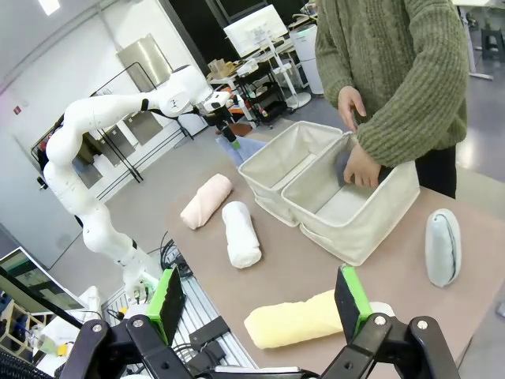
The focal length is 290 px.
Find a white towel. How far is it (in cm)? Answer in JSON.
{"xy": [245, 253], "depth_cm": 71.6}
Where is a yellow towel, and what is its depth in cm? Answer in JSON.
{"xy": [285, 324], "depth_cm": 51.1}
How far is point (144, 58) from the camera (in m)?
3.777
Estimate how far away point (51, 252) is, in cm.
369.6
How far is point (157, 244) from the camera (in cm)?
261.6
